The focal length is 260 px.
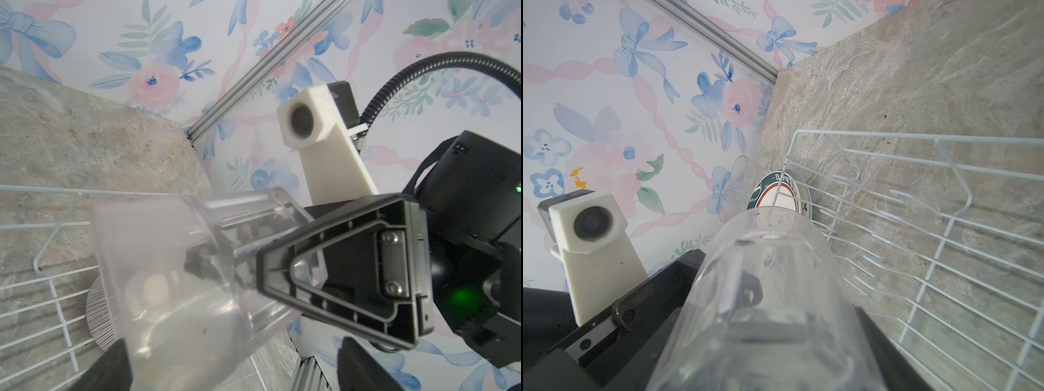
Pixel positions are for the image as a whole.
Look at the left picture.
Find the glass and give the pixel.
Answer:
(183,285)

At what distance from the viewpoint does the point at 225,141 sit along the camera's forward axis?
0.829m

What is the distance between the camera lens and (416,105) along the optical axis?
649mm

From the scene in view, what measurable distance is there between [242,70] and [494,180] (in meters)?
0.682

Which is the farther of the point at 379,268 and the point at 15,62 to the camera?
the point at 15,62

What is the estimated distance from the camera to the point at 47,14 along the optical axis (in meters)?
0.360

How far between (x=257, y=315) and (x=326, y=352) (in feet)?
2.502

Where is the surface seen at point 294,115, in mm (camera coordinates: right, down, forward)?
(21, -50, 180)

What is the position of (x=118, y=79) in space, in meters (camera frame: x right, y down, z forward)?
(-0.297, -0.226, 0.521)

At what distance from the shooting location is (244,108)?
80.4cm

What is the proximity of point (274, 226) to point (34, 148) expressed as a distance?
1.360ft

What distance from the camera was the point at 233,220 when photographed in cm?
10.5

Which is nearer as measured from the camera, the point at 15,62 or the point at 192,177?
the point at 15,62

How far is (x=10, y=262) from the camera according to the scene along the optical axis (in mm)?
260

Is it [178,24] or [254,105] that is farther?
[254,105]

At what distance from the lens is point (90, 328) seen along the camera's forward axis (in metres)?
0.270

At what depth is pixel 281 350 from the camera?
62.9 centimetres

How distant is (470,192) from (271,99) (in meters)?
0.655
